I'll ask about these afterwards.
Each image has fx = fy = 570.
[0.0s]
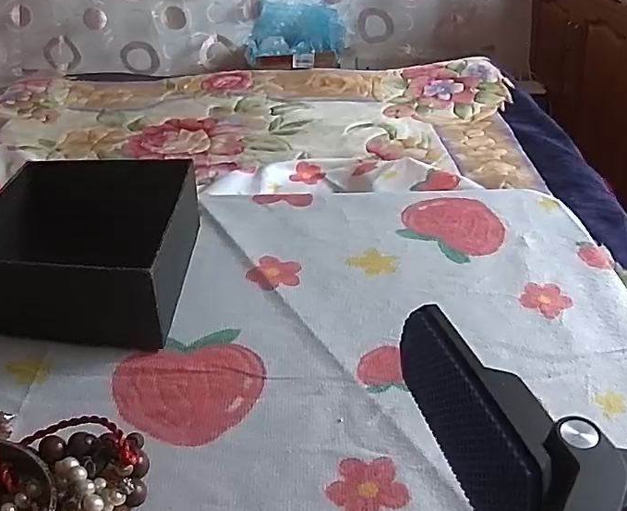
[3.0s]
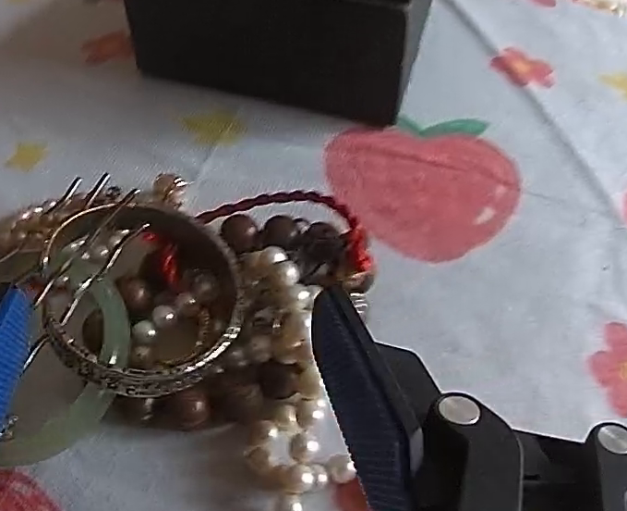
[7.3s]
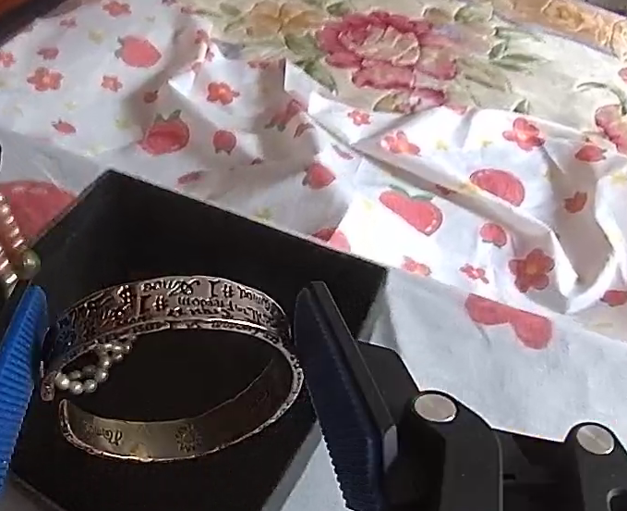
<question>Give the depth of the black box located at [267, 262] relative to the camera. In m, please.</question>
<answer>0.219</answer>
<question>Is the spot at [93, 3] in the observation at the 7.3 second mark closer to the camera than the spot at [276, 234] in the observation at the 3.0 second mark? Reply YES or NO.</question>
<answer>NO</answer>
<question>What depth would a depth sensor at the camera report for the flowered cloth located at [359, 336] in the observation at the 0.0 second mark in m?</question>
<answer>0.320</answer>
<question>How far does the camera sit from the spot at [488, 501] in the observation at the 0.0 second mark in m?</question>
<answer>0.080</answer>
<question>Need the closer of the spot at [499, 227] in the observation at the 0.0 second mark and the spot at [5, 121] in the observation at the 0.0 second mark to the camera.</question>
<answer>spot at [499, 227] in the observation at the 0.0 second mark</answer>
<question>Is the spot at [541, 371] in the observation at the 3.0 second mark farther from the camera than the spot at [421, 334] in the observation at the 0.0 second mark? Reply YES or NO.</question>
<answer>YES</answer>
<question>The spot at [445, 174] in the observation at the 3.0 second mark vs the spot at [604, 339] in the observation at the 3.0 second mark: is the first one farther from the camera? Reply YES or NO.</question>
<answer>YES</answer>
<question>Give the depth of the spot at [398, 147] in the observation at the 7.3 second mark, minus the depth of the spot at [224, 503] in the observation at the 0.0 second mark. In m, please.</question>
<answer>0.509</answer>
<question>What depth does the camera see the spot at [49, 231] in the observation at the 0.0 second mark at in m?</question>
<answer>0.384</answer>
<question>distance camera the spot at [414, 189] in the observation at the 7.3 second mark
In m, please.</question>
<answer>0.688</answer>
